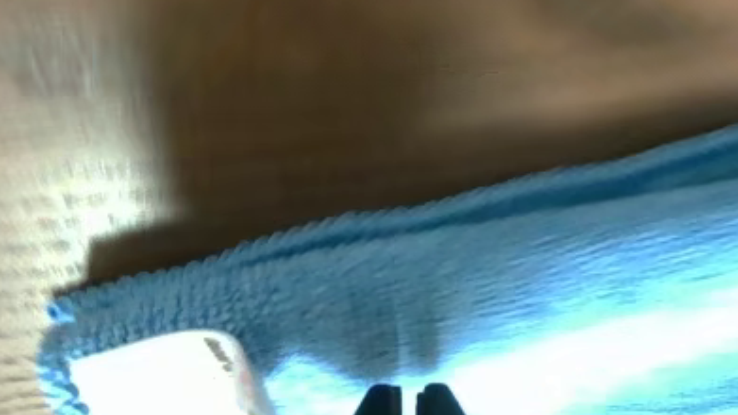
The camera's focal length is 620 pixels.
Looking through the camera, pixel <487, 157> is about 109 millimetres away.
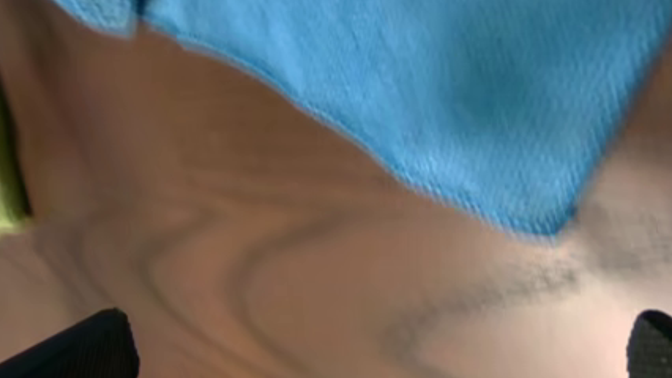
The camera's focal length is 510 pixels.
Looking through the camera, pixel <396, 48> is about 140 millimetres away.
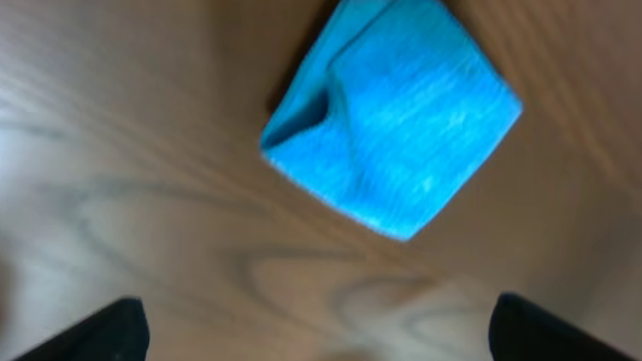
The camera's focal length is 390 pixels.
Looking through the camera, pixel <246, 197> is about 256 millimetres away.
